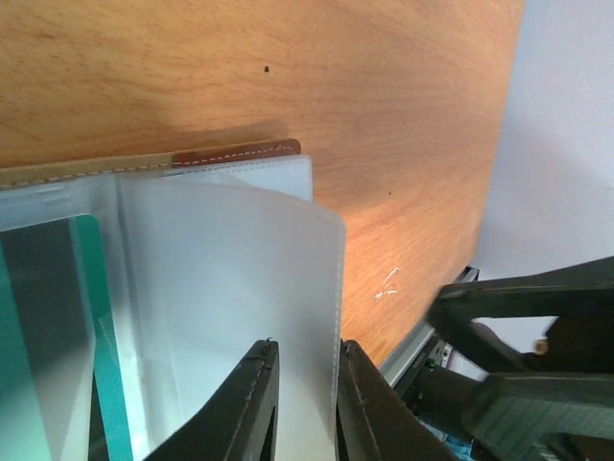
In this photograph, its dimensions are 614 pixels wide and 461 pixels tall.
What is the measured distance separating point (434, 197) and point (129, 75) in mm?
294

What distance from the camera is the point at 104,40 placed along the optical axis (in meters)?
0.087

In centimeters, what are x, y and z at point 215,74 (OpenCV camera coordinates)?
(-2.7, -4.7, 11.5)

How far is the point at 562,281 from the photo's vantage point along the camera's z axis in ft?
0.389

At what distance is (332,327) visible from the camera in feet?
0.287

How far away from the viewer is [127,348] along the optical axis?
0.102m

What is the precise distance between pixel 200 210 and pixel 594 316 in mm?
136

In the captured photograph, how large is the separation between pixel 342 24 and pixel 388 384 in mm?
152

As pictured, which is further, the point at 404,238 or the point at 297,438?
the point at 404,238

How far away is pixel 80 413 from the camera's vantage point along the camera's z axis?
0.304 feet

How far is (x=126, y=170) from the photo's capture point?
0.318ft

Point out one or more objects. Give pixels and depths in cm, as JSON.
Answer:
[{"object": "frosted pocket sleeve", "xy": [231, 279], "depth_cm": 10.1}, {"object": "teal-green card", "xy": [87, 326], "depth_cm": 8.9}]

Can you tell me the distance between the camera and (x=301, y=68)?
0.488 ft

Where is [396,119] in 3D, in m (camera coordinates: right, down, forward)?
(0.058, -0.068, 0.235)

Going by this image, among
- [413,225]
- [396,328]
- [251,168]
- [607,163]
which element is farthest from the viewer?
[607,163]

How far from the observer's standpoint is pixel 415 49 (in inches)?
9.26

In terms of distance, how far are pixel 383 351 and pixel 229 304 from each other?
9.68 inches

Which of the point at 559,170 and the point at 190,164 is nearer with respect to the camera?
the point at 190,164
